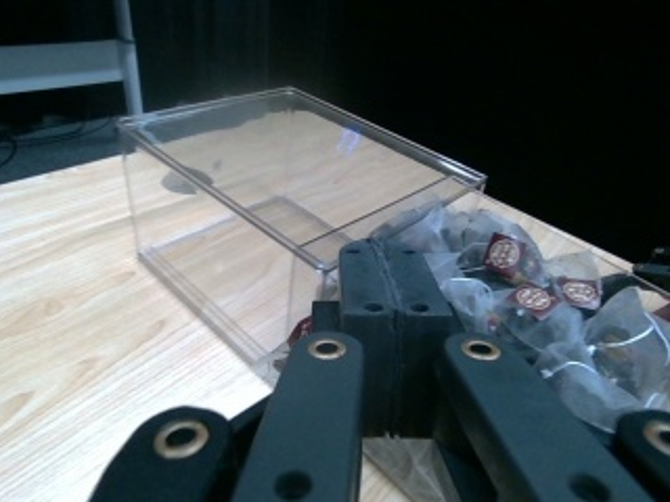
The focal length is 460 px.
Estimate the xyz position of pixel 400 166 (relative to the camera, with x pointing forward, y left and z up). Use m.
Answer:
(0.336, -0.049, 0.062)

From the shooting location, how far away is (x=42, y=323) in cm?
28.8

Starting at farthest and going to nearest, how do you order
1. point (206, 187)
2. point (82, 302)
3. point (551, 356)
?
1. point (82, 302)
2. point (206, 187)
3. point (551, 356)

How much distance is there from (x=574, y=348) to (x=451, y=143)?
890mm

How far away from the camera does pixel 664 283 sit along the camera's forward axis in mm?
341

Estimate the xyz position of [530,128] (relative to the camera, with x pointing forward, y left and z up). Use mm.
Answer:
(872, -376, 235)

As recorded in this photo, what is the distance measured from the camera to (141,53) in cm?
189.1

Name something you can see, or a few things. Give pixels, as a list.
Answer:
- dark red tag (298, 333)

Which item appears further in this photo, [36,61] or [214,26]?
[214,26]

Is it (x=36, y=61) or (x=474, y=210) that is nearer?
(x=474, y=210)

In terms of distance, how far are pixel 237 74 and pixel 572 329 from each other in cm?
236.4

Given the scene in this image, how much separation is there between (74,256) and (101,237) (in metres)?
0.028

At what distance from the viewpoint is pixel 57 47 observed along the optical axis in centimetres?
149.4

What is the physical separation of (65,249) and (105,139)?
5.579 ft

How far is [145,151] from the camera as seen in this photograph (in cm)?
27.5

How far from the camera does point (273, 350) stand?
0.852 feet

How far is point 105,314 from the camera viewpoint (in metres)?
0.302

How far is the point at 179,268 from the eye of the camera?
1.003ft
